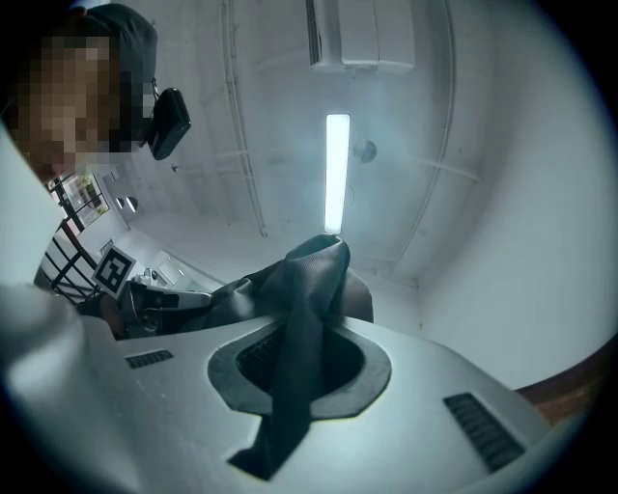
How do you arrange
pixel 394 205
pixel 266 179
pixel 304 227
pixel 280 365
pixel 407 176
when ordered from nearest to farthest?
pixel 280 365
pixel 407 176
pixel 394 205
pixel 266 179
pixel 304 227

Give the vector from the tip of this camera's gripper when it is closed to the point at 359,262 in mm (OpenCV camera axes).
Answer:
(893, 283, 2325)

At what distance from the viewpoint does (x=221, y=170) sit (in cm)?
217.8

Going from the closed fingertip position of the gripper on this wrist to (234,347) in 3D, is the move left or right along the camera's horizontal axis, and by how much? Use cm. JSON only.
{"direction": "left", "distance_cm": 2.9}

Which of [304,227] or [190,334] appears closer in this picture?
[190,334]

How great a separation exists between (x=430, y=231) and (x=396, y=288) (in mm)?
970

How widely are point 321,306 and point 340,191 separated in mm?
1489

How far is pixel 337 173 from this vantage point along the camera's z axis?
51.47 inches

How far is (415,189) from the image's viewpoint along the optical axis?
1.424 m

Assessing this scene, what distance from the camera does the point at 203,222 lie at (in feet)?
7.863

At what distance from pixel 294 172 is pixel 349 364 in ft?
6.722

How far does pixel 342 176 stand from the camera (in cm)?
131.4

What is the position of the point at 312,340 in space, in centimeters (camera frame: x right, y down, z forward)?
(0.3, 6.4, 8.6)

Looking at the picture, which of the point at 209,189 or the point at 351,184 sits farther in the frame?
the point at 209,189

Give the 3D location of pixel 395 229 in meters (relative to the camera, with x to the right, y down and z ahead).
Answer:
(1.209, -0.201, 1.849)

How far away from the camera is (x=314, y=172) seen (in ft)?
5.753

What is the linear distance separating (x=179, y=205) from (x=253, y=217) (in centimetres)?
171.3

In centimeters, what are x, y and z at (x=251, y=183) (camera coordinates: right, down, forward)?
(-90.5, -95.1, 213.4)

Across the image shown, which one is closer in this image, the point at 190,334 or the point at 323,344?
the point at 190,334

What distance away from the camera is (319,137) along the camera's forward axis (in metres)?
1.436

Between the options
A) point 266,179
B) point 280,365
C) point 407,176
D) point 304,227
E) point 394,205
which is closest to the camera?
point 280,365

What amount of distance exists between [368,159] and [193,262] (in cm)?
277.2

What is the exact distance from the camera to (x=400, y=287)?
193.5 cm

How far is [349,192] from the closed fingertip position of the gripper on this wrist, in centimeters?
184.5

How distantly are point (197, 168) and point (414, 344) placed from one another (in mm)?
3515

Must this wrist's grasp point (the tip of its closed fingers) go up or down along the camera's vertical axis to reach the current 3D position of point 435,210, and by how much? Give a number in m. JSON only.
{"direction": "up", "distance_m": 0.408}

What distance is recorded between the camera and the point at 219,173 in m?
2.226
